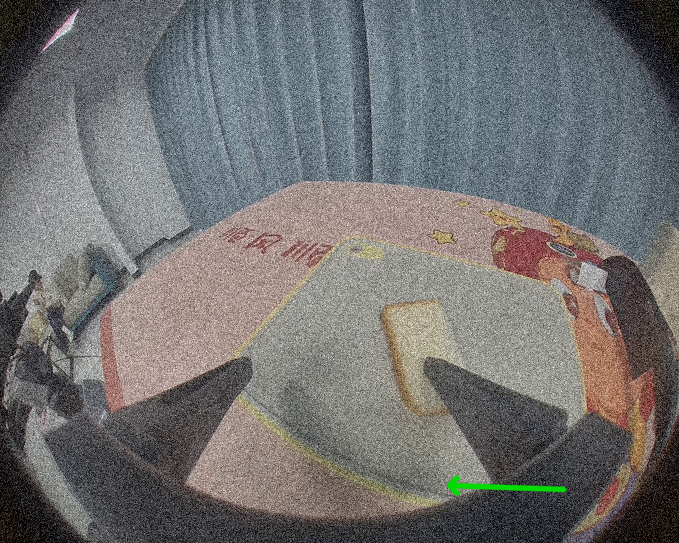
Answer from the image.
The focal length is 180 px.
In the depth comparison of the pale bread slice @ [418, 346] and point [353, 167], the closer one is the pale bread slice @ [418, 346].
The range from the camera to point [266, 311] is 15.2 centimetres.
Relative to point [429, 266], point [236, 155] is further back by 102.0 centimetres.
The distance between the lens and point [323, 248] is 21.8 centimetres.
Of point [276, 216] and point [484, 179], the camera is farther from point [484, 179].
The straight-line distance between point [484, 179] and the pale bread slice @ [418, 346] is 89.9 centimetres.
